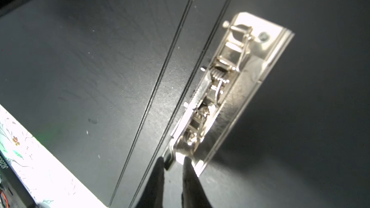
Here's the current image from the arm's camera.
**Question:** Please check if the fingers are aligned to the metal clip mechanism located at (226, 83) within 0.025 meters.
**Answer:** No

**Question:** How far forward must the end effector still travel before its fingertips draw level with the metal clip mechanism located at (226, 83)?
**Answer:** 1.3 centimeters

